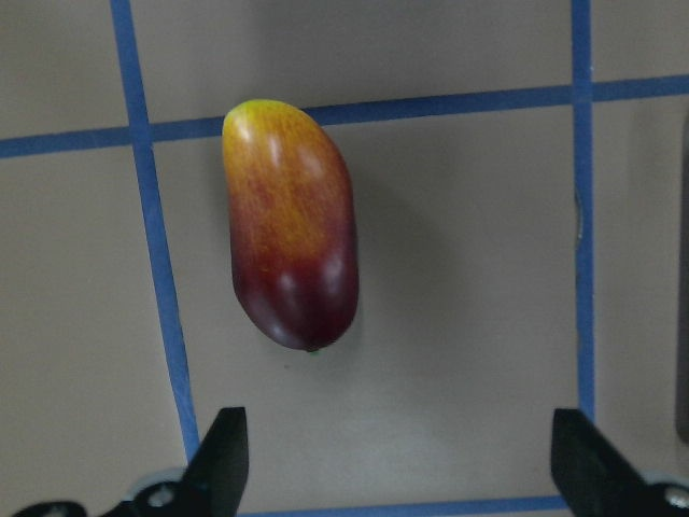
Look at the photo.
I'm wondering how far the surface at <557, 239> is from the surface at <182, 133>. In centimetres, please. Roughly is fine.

21 centimeters

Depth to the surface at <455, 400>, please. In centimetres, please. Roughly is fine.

31 centimeters

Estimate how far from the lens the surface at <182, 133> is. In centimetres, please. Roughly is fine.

27 centimeters

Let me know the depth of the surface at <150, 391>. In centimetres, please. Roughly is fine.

31 centimeters

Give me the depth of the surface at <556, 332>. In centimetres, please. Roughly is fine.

30 centimeters

